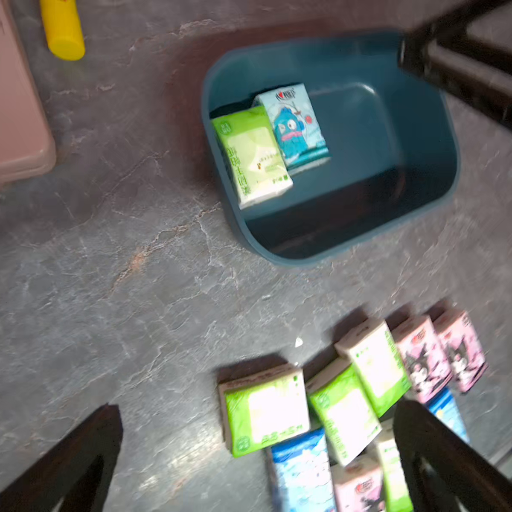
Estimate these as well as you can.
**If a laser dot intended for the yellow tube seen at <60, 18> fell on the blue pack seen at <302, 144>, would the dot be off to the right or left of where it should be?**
right

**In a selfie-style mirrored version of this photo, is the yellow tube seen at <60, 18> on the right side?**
yes

